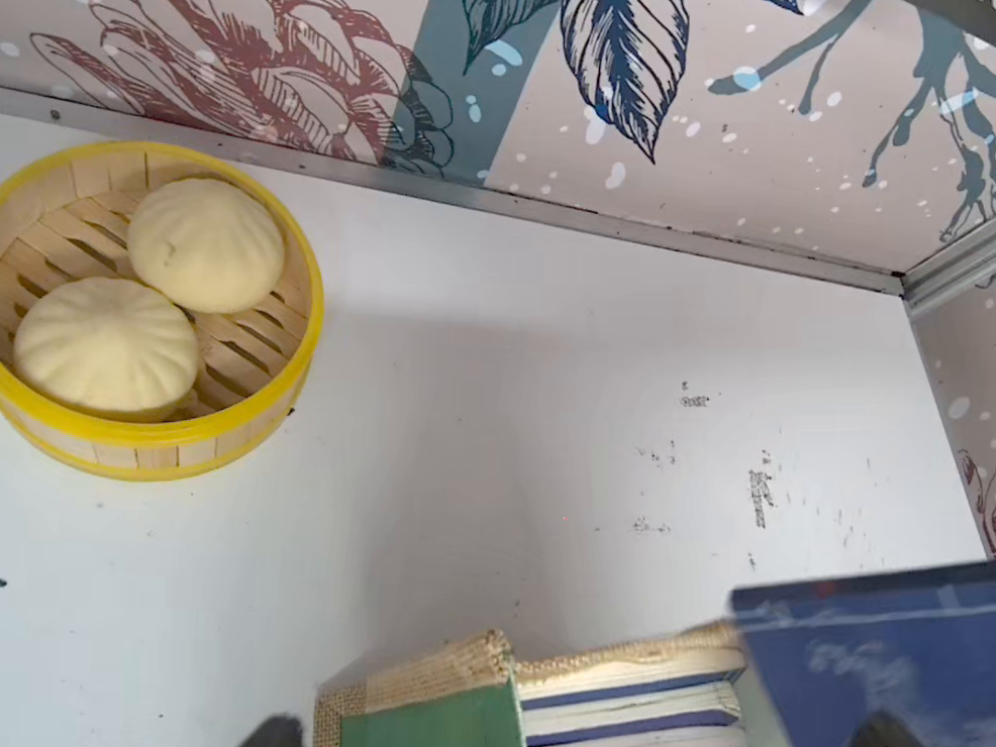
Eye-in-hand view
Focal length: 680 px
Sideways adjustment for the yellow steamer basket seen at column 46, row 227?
Left by 11.2 inches
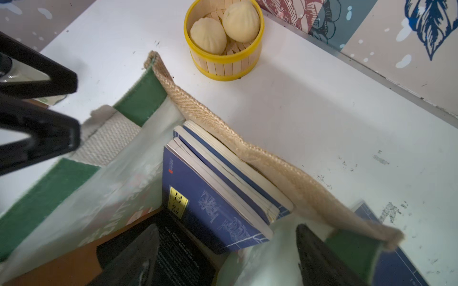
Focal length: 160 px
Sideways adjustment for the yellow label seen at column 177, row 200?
Left by 3.0 inches
